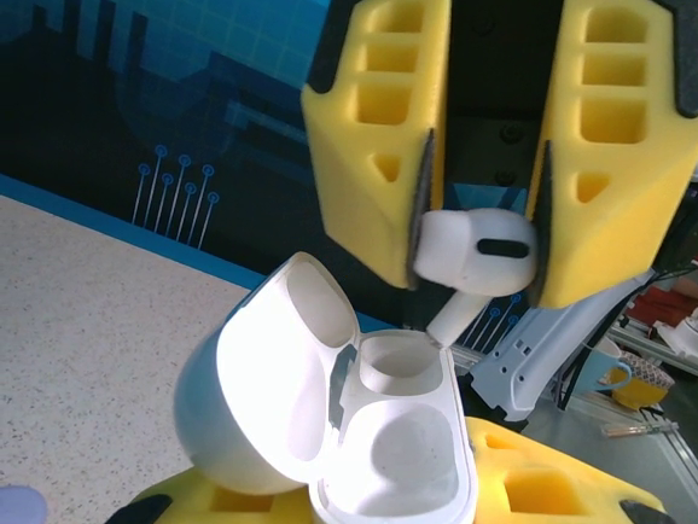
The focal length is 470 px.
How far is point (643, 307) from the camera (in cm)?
132.8
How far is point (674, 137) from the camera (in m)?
0.076
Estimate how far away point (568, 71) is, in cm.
8.5
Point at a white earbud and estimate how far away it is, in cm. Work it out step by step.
Location: (470, 242)
Endpoints: (426, 279), (533, 274)
Span in the image = √((533 − 426)² + (279 − 274)²) = 107 px
Physical span ≈ 1.8 cm
Depth = focal length × physical span ÷ span in the image = 470 × 1.8 ÷ 107 = 7.9 cm
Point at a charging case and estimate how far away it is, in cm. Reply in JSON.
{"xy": [393, 475], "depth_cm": 6.6}
